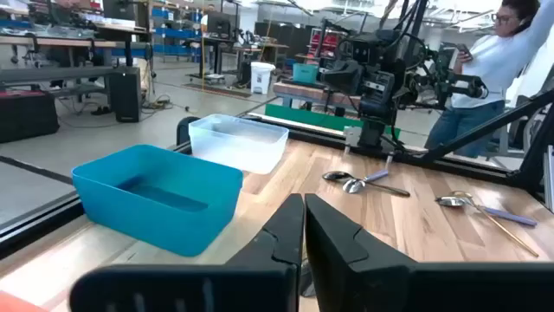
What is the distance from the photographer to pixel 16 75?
2487mm

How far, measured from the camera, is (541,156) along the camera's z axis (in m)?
0.624

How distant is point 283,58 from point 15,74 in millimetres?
3425

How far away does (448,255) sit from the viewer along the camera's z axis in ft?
1.282

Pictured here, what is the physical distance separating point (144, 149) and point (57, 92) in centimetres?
348.4

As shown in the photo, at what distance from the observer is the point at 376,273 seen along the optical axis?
0.158ft

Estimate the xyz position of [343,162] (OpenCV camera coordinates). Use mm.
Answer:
(152, 10, 662)

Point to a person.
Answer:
[493,64]

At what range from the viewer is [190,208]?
41.7 cm

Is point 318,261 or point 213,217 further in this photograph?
point 213,217

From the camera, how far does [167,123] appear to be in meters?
3.367

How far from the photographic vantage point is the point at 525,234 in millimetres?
467

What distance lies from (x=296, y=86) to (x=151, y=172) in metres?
1.387

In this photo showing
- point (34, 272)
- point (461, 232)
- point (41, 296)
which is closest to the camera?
point (41, 296)

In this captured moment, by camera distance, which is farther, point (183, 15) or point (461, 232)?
point (183, 15)

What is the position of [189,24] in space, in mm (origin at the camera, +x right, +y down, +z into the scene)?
(-1517, -2260, 4717)

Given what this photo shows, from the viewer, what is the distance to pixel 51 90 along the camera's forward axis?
3.032 metres

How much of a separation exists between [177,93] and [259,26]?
174.2 cm
